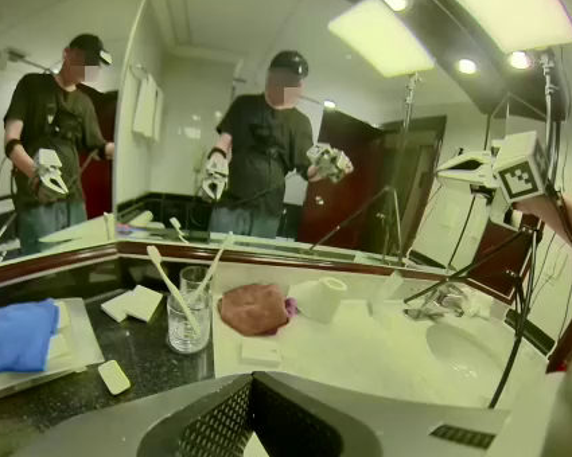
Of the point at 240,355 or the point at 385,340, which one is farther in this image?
the point at 385,340

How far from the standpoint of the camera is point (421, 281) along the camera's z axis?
2.468ft

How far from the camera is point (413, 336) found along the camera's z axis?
522 millimetres

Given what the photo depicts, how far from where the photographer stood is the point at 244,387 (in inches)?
3.00

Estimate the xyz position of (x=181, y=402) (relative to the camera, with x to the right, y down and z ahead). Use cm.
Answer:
(-4.0, 6.8, 5.4)

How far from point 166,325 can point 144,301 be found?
3.11 inches

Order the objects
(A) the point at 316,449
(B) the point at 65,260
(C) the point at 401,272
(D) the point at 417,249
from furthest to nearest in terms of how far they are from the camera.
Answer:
(D) the point at 417,249
(C) the point at 401,272
(B) the point at 65,260
(A) the point at 316,449

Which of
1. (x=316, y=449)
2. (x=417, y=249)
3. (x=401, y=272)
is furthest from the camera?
(x=417, y=249)

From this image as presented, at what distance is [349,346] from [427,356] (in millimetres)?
245

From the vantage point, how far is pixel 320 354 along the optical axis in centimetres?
37.6

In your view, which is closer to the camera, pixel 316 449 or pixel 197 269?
pixel 316 449

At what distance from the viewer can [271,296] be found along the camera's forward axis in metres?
0.465

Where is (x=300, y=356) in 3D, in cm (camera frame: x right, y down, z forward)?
(3.7, 25.2, 35.5)

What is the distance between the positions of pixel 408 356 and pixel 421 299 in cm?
39.1

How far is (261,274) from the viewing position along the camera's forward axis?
1.672 ft

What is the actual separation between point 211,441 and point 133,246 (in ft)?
1.517

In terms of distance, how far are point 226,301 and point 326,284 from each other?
246mm

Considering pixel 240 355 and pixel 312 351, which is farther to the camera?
pixel 312 351

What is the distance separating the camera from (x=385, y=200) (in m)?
1.007

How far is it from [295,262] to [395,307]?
0.456 meters

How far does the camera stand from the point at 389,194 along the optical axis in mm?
986

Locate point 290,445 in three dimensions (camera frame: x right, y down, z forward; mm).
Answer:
(6, 91, 57)

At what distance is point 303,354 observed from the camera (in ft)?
1.192
